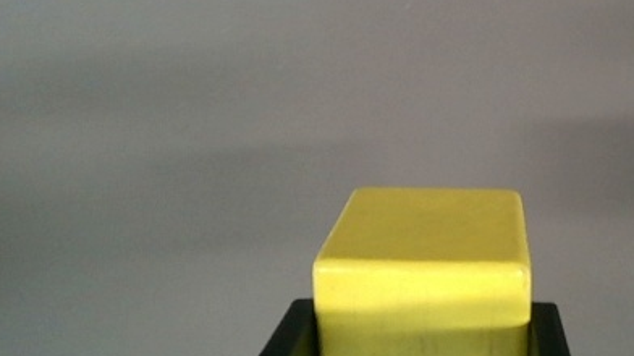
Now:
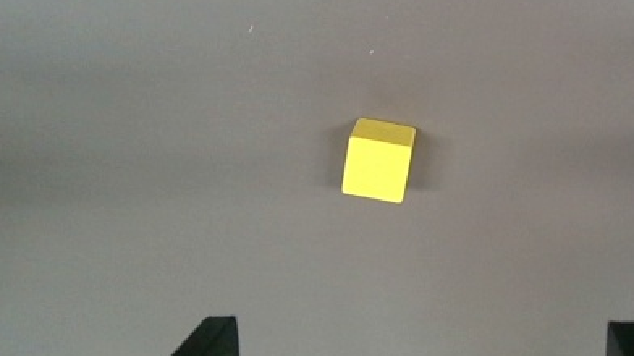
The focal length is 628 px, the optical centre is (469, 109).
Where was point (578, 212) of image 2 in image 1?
out of view
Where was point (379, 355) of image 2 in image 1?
out of view
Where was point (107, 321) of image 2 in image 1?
out of view
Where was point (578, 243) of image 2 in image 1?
out of view
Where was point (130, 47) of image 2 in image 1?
out of view
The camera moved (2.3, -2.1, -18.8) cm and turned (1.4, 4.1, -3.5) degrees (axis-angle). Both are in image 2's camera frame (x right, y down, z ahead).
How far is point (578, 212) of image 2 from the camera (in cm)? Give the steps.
Match in image 1: out of view, so can't triangulate
Depth by eye ≈ 56.1 cm
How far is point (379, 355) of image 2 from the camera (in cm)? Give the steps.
Match in image 1: out of view, so can't triangulate
Depth by eye ≈ 60.5 cm
